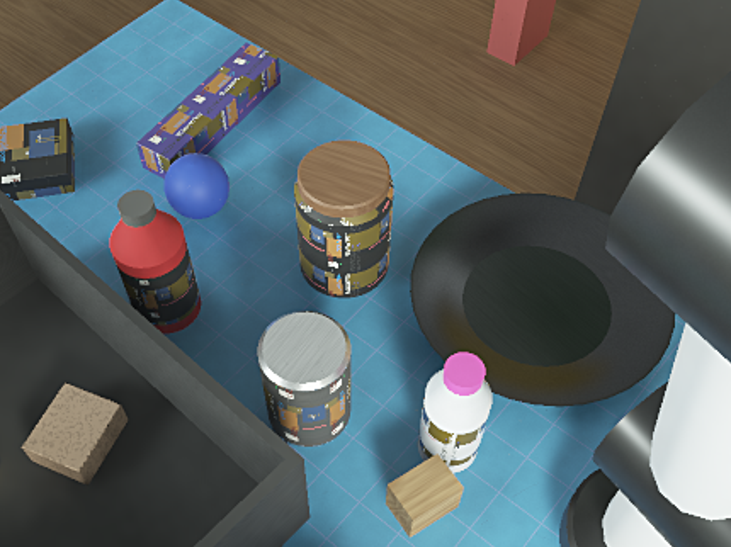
The box at <36, 160> is how far from the camera?
Answer: 88.2 centimetres.
What's the camera depth reading for the jar at <344, 218>?
Answer: 72.4 centimetres.
Give me the depth of the bottle at <454, 411>.
Answer: 63.4 centimetres.
What's the camera's distance to the ball at <196, 186>?
Answer: 82.5 centimetres.
The jar at <344, 218> to the ball at <196, 186>, how far?
Answer: 18.4 centimetres.
